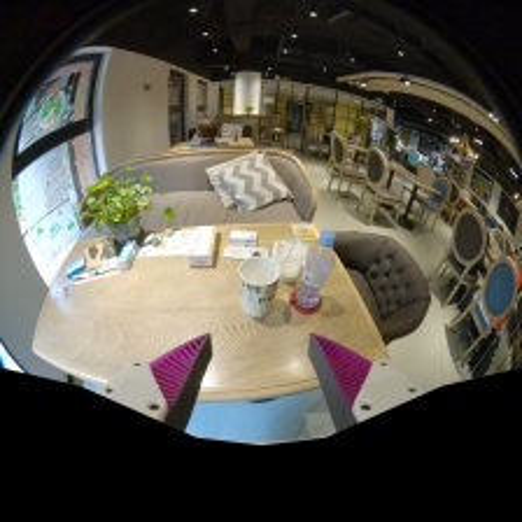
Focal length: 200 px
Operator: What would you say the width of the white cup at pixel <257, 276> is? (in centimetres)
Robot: 7.3 cm
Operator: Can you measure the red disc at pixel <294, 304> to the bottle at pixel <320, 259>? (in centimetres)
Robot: 17.1 cm
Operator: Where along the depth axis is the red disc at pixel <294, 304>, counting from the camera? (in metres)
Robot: 0.527 m
